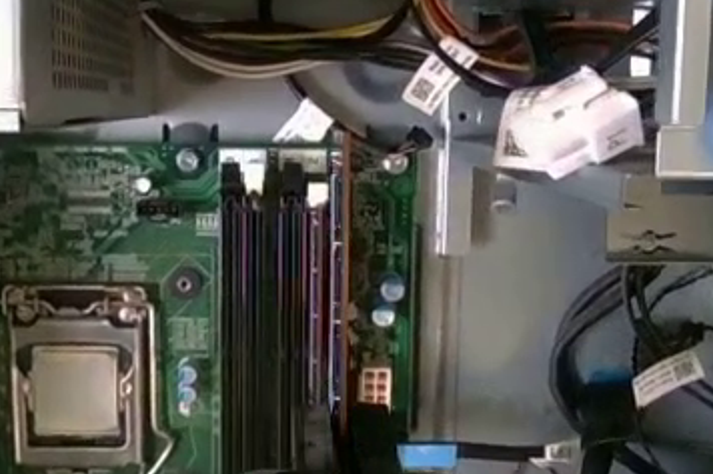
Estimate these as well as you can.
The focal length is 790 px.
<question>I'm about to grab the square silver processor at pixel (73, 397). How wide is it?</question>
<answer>That'd be about 0.032 m.</answer>
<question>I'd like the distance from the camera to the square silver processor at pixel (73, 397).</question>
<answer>Roughly 0.278 m.</answer>
